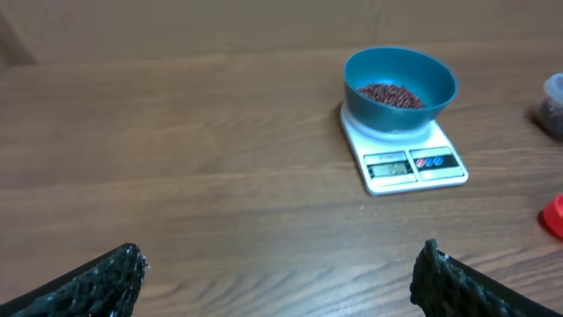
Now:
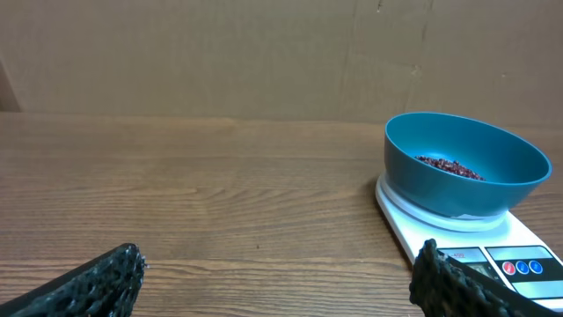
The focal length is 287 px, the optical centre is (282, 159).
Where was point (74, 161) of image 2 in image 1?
[102, 109]
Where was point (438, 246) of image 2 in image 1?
[376, 152]
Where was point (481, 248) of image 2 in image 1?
[406, 152]
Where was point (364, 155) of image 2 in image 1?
[336, 81]
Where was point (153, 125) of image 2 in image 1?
[155, 68]
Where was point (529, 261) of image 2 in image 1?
[434, 158]
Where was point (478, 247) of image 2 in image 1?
[403, 151]
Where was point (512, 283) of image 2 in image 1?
[420, 172]
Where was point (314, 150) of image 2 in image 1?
[295, 80]
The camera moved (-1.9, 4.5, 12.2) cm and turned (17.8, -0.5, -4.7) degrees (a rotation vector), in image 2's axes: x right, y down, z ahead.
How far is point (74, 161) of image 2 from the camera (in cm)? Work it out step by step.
In image 1: (102, 109)
Lens distortion: small
With the camera's turn undone = (102, 109) rotated by (-17.8, 0.5, 4.7) degrees = (109, 185)
Parallax in x = 109 - 74 = 35 px
Pixels from centre = 109 - 282 = -173 px
Depth = (focal length * move right - pixels from centre * move ahead) / parallax = (287 * (-1.9) - (-173) * 12.2) / 35 = (-545.3 - (-2110.6)) / 35 = 1565.3 / 35 = 44.7 cm
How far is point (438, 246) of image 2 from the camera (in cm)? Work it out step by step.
In image 1: (376, 152)
Lens distortion: small
With the camera's turn undone = (376, 152) rotated by (-17.8, 0.5, 4.7) degrees = (380, 252)
Parallax in x = 380 - 438 = -58 px
Pixels from centre = 380 - 282 = 98 px
Depth = (focal length * move right - pixels from centre * move ahead) / parallax = (287 * (-1.9) - 98 * 12.2) / (-58) = (-545.3 - 1195.6) / (-58) = -1740.9 / (-58) = 30.0 cm
